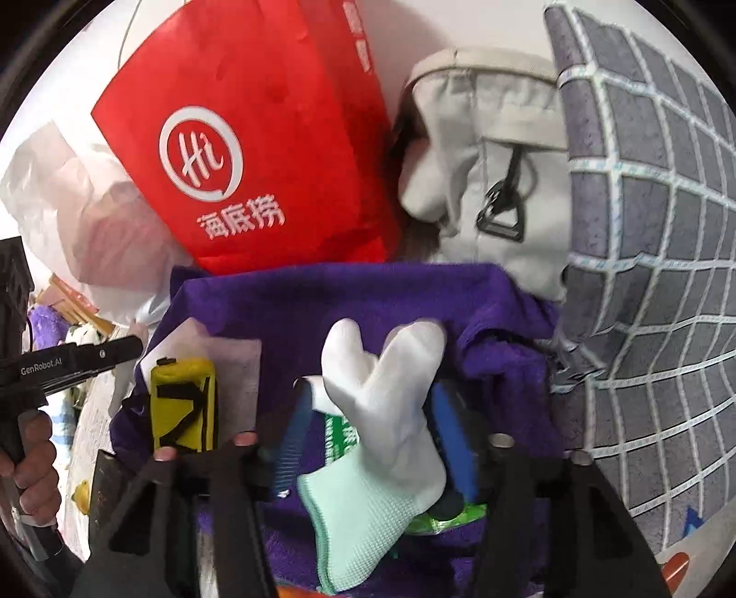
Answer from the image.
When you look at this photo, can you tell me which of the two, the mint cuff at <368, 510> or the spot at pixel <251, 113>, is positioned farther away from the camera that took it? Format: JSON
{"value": "spot at pixel <251, 113>"}
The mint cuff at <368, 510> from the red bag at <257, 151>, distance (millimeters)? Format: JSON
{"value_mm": 212}
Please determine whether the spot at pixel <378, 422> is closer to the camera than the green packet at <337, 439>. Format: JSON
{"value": true}
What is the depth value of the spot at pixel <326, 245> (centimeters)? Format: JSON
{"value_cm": 21.6}
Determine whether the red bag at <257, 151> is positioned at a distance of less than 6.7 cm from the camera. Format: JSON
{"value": false}
